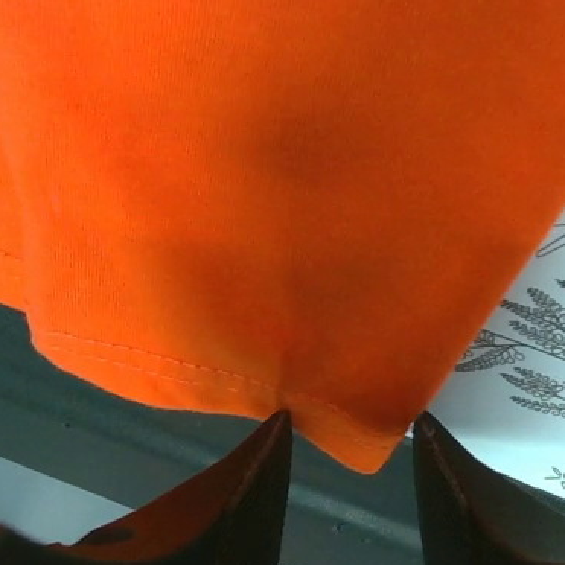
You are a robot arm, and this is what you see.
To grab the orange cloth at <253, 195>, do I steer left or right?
left

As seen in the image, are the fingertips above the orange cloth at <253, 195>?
no

